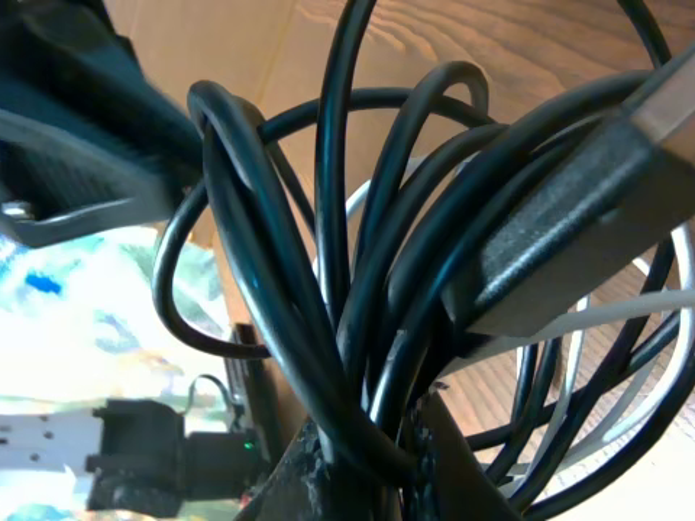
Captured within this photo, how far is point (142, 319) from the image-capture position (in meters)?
0.997

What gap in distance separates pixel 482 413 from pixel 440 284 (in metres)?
0.207

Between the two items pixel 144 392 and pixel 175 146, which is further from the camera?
pixel 144 392

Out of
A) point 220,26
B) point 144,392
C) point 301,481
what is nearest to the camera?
point 301,481

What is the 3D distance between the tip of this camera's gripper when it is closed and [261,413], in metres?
0.433

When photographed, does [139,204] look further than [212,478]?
No

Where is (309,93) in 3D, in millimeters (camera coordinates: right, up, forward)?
(-50, 221, 621)

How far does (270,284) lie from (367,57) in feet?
1.537

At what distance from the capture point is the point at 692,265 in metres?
0.174

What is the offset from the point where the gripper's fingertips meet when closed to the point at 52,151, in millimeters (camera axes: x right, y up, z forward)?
(-86, 65, 38)

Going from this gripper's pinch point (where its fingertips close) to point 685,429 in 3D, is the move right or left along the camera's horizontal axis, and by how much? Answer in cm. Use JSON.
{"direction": "right", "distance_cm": 12.5}

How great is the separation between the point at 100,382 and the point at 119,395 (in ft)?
0.190

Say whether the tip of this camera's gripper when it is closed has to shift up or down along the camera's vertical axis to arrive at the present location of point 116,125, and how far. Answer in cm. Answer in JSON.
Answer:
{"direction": "up", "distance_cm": 7.4}

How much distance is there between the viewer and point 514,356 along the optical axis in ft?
0.813

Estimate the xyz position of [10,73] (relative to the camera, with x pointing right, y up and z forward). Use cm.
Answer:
(-9.8, 5.5, 14.0)

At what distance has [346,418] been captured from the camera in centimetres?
6.5

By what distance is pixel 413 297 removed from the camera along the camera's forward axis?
8.2 cm

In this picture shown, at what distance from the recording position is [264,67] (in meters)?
0.816

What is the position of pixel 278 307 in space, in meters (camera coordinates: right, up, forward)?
(-0.010, -0.007, 0.070)

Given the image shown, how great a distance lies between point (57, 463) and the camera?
1.209 ft

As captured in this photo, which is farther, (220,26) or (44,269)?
(44,269)

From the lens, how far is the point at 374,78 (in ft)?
1.515

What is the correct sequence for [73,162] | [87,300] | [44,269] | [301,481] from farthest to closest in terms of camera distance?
[87,300] → [44,269] → [73,162] → [301,481]

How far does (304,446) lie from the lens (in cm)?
7.3

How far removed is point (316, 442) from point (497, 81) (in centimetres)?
29.1

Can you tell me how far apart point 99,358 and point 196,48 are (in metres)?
0.661

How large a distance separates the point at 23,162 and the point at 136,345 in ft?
3.208
